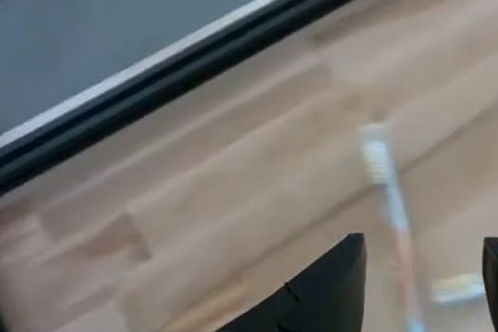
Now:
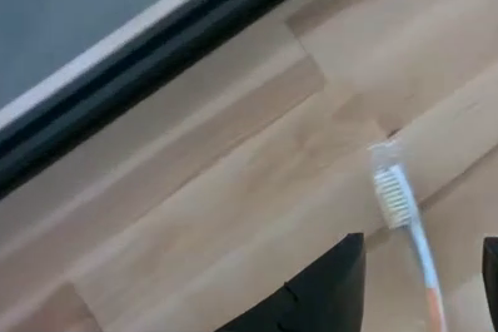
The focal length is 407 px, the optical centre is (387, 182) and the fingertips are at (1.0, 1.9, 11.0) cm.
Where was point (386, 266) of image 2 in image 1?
[367, 213]
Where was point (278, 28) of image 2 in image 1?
[302, 42]
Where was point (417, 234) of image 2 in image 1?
[394, 192]
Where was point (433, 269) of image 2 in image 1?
[406, 219]
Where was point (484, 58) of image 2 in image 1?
[450, 72]
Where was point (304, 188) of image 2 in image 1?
[312, 154]
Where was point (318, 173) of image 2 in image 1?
[323, 145]
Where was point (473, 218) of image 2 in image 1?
[437, 182]
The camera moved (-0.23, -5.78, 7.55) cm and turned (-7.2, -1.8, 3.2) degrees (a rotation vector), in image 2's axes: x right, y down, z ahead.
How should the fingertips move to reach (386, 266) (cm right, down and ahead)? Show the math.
Match in image 1: (367, 213)
Lens distortion: small
Without the rotation = (367, 213) rotated by (7.2, 1.8, -3.2) degrees = (380, 163)
Parallax in y = 163 - 266 = -103 px
Pixels from centre = 163 - 182 = -19 px
Depth = (focal length × move down - pixels from centre × move ahead) / parallax = (407 × (-5.78) - (-19) × 7.55) / (-103) = (-2352.46 - (-143.45)) / (-103) = -2209.01 / (-103) = 21.4 cm
Right of the camera = (x - centre x) × depth / focal length = (386 - 387) × 21.4 / 407 = -0.1 cm
Down from the camera = (y - centre y) × depth / focal length = (266 - 182) × 21.4 / 407 = 4.4 cm
Offset = (right, down, depth) - fingertips = (-0.1, 4.4, 21.4) - (1.0, 1.9, 11.0) = (-1.1, 2.5, 10.4) cm
Would the fingertips close on that exact spot? no
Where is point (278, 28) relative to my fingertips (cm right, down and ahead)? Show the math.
Match in image 1: (302, 42)
Lens distortion: small
Without the rotation = (302, 42) rotated by (7.2, 1.8, -3.2) degrees = (302, -12)
Parallax in y = -12 - 28 = -40 px
Pixels from centre = -12 - 182 = -194 px
Depth = (focal length × move down - pixels from centre × move ahead) / parallax = (407 × (-5.78) - (-194) × 7.55) / (-40) = (-2352.46 - (-1464.7)) / (-40) = -887.76 / (-40) = 22.2 cm
Right of the camera = (x - centre x) × depth / focal length = (278 - 387) × 22.2 / 407 = -5.9 cm
Down from the camera = (y - centre y) × depth / focal length = (28 - 182) × 22.2 / 407 = -8.4 cm
Offset = (right, down, depth) - fingertips = (-5.9, -8.4, 22.2) - (1.0, 1.9, 11.0) = (-6.9, -10.3, 11.2) cm
Would the fingertips close on that exact spot? no
